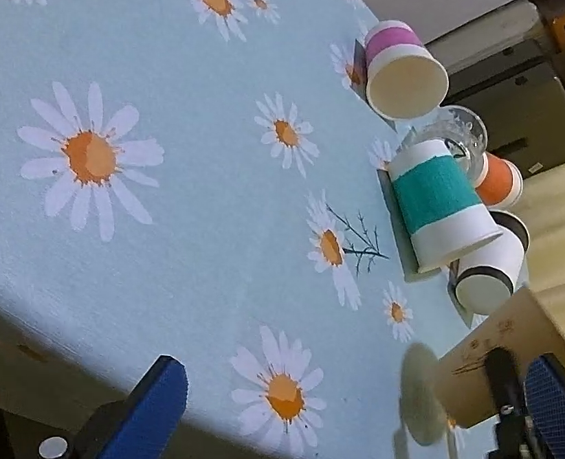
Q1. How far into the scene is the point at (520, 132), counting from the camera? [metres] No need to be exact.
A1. 1.17

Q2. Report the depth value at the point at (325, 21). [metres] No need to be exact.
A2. 0.37

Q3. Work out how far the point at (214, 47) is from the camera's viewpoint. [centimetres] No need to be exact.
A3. 23

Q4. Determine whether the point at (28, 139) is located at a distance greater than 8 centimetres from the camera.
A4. Yes

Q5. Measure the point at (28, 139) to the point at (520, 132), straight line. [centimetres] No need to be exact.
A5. 136

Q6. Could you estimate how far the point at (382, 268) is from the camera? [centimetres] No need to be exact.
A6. 29

